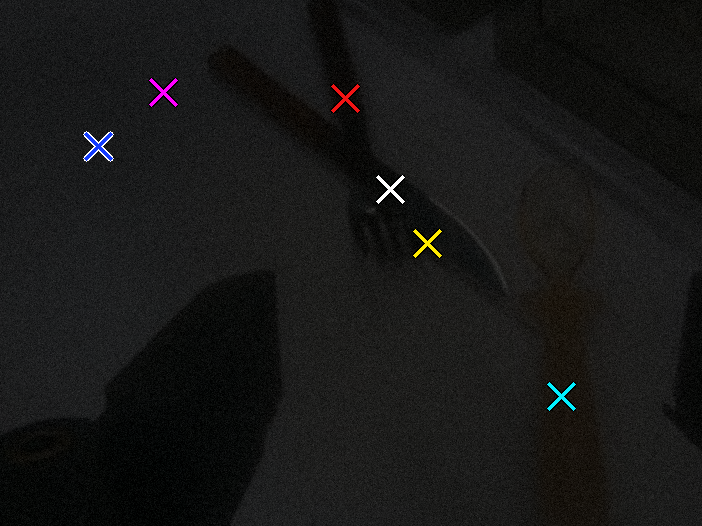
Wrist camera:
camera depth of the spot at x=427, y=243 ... 22.9 centimetres
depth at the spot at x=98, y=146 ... 30.0 centimetres
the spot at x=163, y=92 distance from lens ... 32.0 centimetres
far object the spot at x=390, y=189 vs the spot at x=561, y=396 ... the spot at x=390, y=189
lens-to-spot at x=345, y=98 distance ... 28.3 centimetres
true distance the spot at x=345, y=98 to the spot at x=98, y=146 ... 11.7 centimetres
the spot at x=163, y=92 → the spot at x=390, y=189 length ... 14.4 centimetres
